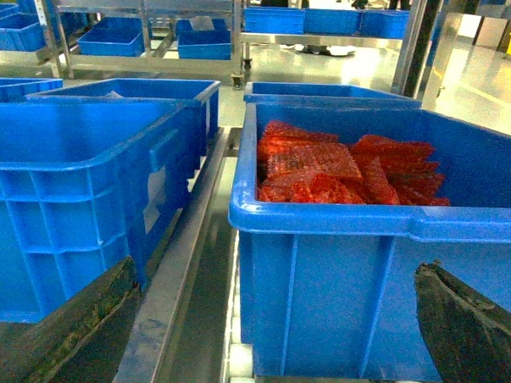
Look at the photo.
Question: What 3D move, in the hand's own frame, puts the fingertips on the blue crate at (367,270)?
Answer: Right 75 mm / down 97 mm / forward 102 mm.

Question: How distant is the metal divider rail at (181,278) from the gripper fingertips?
Answer: 301 mm.

Question: How far ahead, along the approach direction, is the box at (63,194) from the gripper fingers?
Answer: 153 mm.

Question: Left or right: where is the box at (63,194) relative to the jaws?
Answer: Left.

